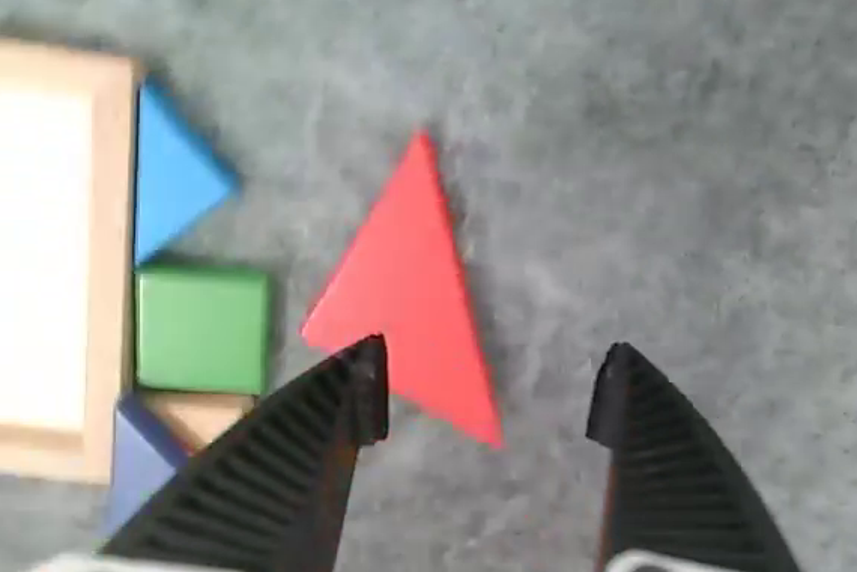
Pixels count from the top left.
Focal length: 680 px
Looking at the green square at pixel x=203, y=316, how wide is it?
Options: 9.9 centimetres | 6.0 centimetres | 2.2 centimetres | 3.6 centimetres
3.6 centimetres
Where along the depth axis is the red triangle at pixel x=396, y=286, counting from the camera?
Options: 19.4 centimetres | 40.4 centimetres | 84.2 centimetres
19.4 centimetres
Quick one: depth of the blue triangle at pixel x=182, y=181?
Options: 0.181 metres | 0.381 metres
0.181 metres
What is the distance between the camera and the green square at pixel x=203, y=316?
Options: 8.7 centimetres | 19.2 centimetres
19.2 centimetres
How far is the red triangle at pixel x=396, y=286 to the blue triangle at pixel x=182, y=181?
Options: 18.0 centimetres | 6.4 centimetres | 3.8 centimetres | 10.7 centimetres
6.4 centimetres
